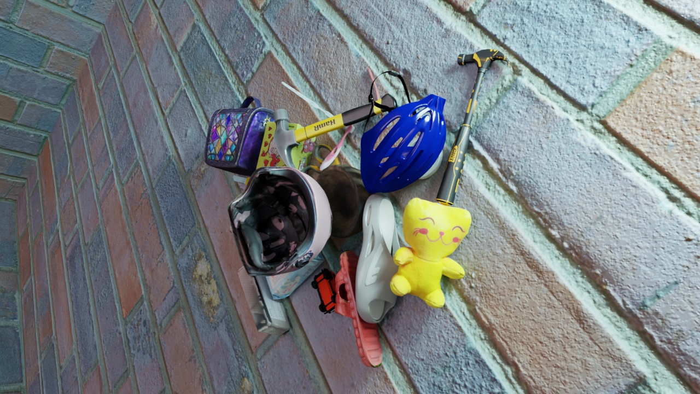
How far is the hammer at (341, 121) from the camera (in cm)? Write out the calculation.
Edge pixels: (275, 123), (396, 106)
Actual span parallel to the image plane ≈ 28.8 cm
Span in pixels = √((396 - 275)² + (123 - 106)²) = 122 px
Focal length ≈ 500 px
Distance from the camera = focal length × actual span / span in pixels = 500 × 28.8 / 122 = 118.0 cm
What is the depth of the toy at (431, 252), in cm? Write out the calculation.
Edge pixels: (450, 205), (428, 305)
Actual span parallel to the image plane ≈ 19.3 cm
Span in pixels = √((450 - 428)² + (305 - 205)²) = 102 px
Distance from the camera = focal length × actual span / span in pixels = 500 × 19.3 / 102 = 94.6 cm
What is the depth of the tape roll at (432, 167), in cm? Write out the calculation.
Edge pixels: (411, 141), (427, 178)
Actual span parallel to the image plane ≈ 8.4 cm
Span in pixels = √((427 - 411)² + (178 - 141)²) = 40 px
Distance from the camera = focal length × actual span / span in pixels = 500 × 8.4 / 40 = 105.0 cm
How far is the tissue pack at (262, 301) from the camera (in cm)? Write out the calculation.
Edge pixels: (243, 267), (267, 333)
Actual span parallel to the image plane ≈ 17.6 cm
Span in pixels = √((267 - 243)² + (333 - 267)²) = 70 px
Distance from the camera = focal length × actual span / span in pixels = 500 × 17.6 / 70 = 125.7 cm
